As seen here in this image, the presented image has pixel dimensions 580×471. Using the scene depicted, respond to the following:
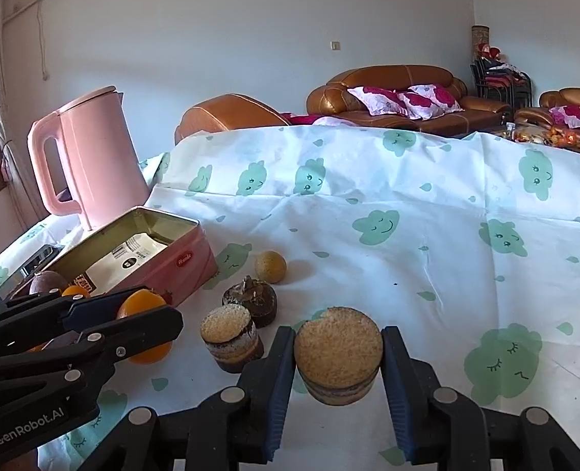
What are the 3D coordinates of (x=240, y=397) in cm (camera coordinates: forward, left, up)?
(7.6, 1.5, -4.3)

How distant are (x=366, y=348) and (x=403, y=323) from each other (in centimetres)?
9.6

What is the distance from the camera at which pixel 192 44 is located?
2.063m

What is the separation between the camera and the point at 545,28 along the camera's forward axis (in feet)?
7.464

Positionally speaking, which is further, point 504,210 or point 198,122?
point 198,122

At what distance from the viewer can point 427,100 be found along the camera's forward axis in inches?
97.47

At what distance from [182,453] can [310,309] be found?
0.160 metres

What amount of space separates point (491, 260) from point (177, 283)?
0.262 metres

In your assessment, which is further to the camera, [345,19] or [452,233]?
[345,19]

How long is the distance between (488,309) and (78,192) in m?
0.560

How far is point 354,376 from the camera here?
0.097 meters

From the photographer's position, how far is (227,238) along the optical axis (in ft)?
1.079

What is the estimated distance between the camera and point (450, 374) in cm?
14.4

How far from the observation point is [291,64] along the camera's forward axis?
2495 millimetres

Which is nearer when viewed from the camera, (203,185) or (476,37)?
(203,185)

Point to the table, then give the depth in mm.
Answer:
(434, 260), 236 mm

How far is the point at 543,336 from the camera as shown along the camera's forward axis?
0.143 meters

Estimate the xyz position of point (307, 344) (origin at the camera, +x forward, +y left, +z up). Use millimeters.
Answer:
(109, -6, -40)
